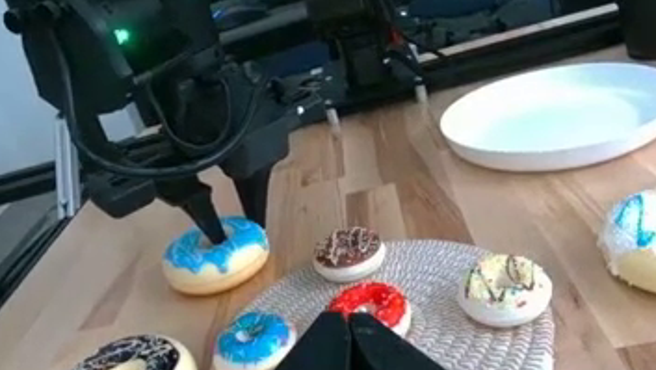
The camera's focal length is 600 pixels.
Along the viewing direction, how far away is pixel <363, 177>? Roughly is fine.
56 centimeters.
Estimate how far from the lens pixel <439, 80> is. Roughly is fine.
74 centimeters.
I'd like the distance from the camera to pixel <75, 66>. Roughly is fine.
32 centimeters.
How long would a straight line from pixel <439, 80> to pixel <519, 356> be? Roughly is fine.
49 centimeters.
